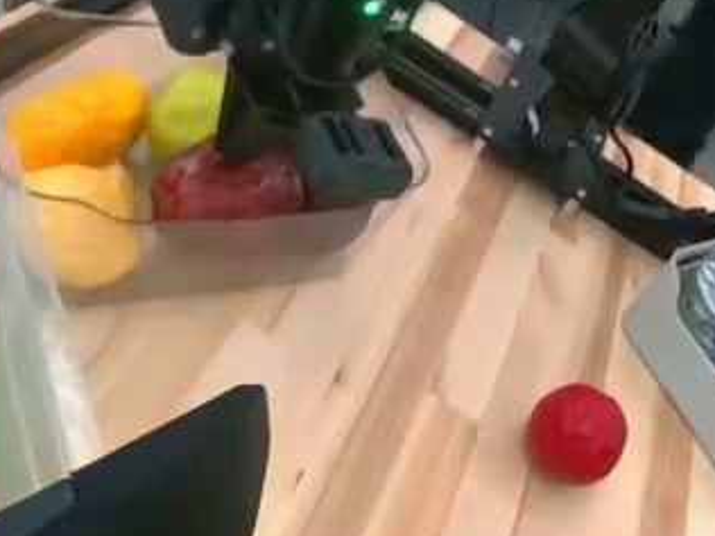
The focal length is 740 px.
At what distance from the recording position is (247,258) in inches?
19.68

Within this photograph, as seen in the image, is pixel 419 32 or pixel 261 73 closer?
pixel 261 73

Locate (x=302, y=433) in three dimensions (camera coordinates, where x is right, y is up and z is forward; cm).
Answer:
(-3.3, -10.1, 45.1)

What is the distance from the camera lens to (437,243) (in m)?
0.60

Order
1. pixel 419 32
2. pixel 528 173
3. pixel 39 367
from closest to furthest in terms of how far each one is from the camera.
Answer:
1. pixel 39 367
2. pixel 528 173
3. pixel 419 32

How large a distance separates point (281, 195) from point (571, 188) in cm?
32.6

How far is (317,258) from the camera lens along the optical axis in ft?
1.76

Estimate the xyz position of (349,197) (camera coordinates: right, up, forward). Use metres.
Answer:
(-0.003, 0.033, 0.349)

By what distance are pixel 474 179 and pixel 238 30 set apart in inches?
14.88

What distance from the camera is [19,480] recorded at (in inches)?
11.09

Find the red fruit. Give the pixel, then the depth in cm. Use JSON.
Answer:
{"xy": [227, 186], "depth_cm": 46.3}

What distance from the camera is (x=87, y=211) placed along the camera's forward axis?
0.43m

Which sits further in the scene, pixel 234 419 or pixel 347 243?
pixel 347 243

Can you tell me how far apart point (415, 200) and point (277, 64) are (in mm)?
290

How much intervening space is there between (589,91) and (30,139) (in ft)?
1.44

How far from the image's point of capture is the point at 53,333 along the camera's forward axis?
0.27m

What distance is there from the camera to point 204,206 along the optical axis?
1.515 ft

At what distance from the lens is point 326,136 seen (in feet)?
1.10
